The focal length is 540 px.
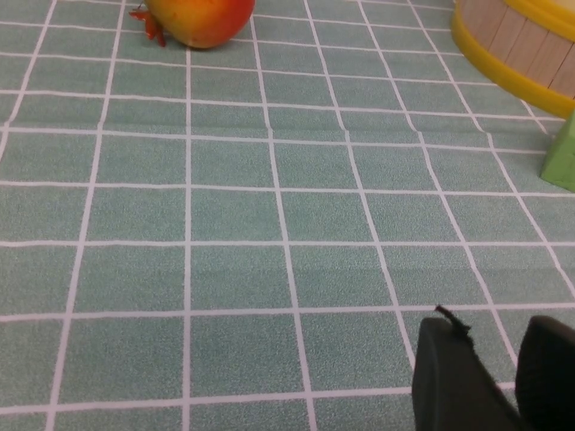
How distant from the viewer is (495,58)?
39.5 cm

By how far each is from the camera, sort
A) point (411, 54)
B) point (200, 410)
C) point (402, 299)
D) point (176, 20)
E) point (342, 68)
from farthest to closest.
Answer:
1. point (411, 54)
2. point (342, 68)
3. point (176, 20)
4. point (402, 299)
5. point (200, 410)

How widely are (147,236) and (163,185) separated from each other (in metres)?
0.035

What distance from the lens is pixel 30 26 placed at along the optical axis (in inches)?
14.18

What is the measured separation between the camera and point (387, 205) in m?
0.294

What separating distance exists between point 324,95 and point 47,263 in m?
0.204

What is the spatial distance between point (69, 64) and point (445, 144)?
23.9 centimetres

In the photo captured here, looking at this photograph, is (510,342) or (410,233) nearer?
(510,342)

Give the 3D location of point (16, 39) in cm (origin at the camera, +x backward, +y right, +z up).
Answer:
(-34.7, -17.3, 11.2)

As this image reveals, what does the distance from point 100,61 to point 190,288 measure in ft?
0.604

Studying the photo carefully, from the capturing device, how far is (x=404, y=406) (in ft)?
0.710

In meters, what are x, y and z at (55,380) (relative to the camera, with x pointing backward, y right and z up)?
(-0.202, -0.087, -0.062)

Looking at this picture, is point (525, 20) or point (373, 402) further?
point (525, 20)

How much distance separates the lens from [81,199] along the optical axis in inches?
10.34

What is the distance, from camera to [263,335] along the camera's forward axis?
8.97 inches

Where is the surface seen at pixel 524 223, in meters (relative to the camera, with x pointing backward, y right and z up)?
(-0.300, 0.130, -0.004)

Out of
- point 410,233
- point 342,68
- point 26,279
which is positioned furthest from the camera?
point 342,68

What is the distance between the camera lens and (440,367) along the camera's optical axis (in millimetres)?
94

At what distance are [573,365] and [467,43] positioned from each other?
365 mm

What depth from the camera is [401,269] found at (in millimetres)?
264

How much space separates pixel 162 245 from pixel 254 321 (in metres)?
0.058

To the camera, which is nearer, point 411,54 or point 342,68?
point 342,68

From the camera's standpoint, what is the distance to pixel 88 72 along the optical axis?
33.4 cm
